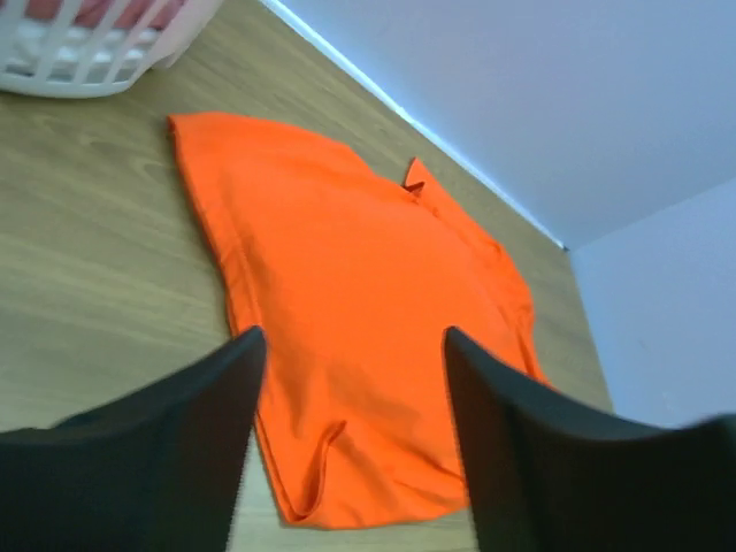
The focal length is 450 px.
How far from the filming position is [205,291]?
0.327 m

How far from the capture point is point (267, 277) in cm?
35.2

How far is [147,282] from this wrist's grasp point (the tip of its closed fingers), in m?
0.209

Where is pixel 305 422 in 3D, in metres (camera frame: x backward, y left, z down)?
(-0.341, 0.050, 0.107)

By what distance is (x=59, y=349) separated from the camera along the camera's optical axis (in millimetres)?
249

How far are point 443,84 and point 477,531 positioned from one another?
0.669 m

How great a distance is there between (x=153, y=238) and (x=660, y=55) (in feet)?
2.337

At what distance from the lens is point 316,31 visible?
59.5cm

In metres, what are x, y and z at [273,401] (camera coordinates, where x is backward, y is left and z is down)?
(-0.329, 0.072, 0.088)

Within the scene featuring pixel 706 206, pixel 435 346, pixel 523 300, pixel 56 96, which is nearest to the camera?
pixel 56 96

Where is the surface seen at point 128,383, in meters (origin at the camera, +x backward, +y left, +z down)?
(-0.266, 0.145, 0.061)

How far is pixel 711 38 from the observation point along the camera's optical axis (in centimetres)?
61.4

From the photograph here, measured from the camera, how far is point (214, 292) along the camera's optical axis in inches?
13.08

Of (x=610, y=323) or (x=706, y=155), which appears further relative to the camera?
(x=610, y=323)

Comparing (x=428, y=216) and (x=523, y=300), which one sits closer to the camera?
(x=428, y=216)

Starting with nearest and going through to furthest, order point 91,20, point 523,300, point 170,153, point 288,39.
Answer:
point 91,20 < point 170,153 < point 288,39 < point 523,300

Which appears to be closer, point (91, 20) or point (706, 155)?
point (91, 20)

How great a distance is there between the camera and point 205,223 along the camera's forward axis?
1.099 ft

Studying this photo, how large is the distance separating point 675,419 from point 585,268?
35.3cm

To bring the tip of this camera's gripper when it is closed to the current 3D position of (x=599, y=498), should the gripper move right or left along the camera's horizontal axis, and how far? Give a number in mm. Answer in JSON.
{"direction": "right", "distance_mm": 34}

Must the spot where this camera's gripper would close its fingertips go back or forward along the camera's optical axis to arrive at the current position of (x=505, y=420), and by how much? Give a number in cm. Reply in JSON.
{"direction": "back", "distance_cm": 6.6}

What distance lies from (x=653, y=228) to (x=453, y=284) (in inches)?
25.28

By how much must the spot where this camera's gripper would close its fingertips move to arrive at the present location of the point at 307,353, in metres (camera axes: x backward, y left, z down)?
(-0.215, 0.045, 0.039)

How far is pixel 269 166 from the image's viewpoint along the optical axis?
410mm

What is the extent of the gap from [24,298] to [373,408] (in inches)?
10.19

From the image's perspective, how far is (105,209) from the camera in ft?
0.980

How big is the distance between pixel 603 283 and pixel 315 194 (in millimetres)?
760
